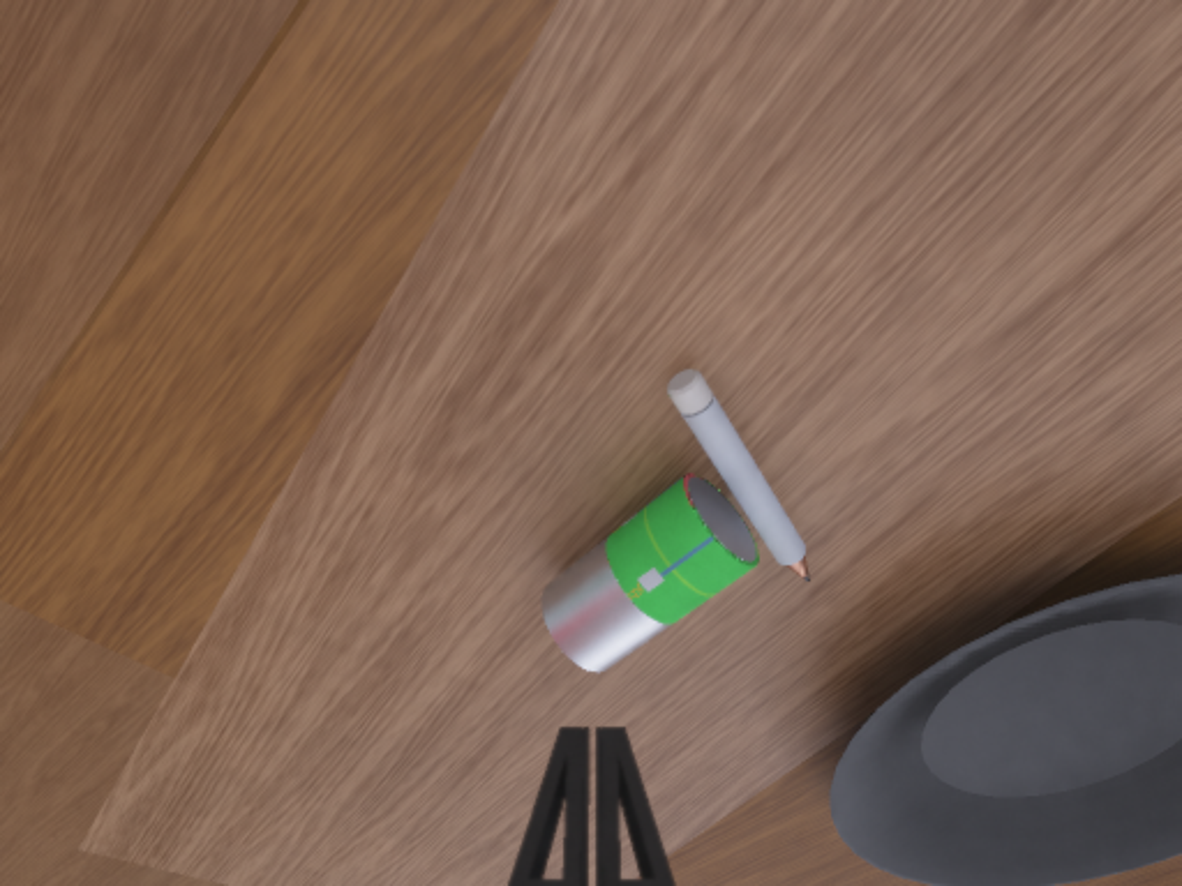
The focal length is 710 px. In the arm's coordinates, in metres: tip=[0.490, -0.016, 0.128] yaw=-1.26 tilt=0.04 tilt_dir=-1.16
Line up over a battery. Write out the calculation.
Battery: pixel (647, 573)
Going straight down, the gripper lands at: (576, 382)
Error right in the image ≈ 0.019 m
Error up in the image ≈ -0.045 m
Image right, in the arm's axes = (cos(yaw), sin(yaw)) = (cos(-1.26), sin(-1.26)) = (0.306, -0.952)
Image up, in the arm's axes = (-sin(yaw), cos(yaw)) = (0.952, 0.306)
Move = error right × image right + error up × image up = 0.019 × (0.306, -0.952) + (-0.045) × (0.952, 0.306) = (-0.037, -0.032) m
Target = tip + move = (0.490, -0.016) + (-0.037, -0.032) = (0.453, -0.048) m
Length of the move = √((-0.037)² + (-0.032)²) = 0.049 m
Lined up to begin with (within 0.02 m)? 0.049 ≥ 0.02, so no
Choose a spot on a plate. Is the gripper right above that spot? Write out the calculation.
Plate: pixel (1028, 751)
Going straight down, the gripper lands at: (576, 382)
Error right in the image ≈ 0.192 m
Error up in the image ≈ -0.180 m
Image right, in the arm's axes = (cos(yaw), sin(yaw)) = (cos(-1.26), sin(-1.26)) = (0.306, -0.952)
Image up, in the arm's axes = (-sin(yaw), cos(yaw)) = (0.952, 0.306)
Move = error right × image right + error up × image up = 0.192 × (0.306, -0.952) + (-0.180) × (0.952, 0.306) = (-0.113, -0.238) m
Target = tip + move = (0.490, -0.016) + (-0.113, -0.238) = (0.377, -0.254) m
Length of the move = √((-0.113)² + (-0.238)²) = 0.263 m
Lined up (within 0.02 m)? 0.263 ≥ 0.02, so no
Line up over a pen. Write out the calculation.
Pen: pixel (737, 469)
Going straight down, the gripper lands at: (576, 382)
Error right in the image ≈ 0.046 m
Error up in the image ≈ -0.023 m
Image right, in the arm's axes = (cos(yaw), sin(yaw)) = (cos(-1.26), sin(-1.26)) = (0.306, -0.952)
Image up, in the arm's axes = (-sin(yaw), cos(yaw)) = (0.952, 0.306)
Move = error right × image right + error up × image up = 0.046 × (0.306, -0.952) + (-0.023) × (0.952, 0.306) = (-0.008, -0.051) m
Target = tip + move = (0.490, -0.016) + (-0.008, -0.051) = (0.482, -0.067) m
Length of the move = √((-0.008)² + (-0.051)²) = 0.052 m
Lined up to begin with (within 0.02 m)? 0.052 ≥ 0.02, so no
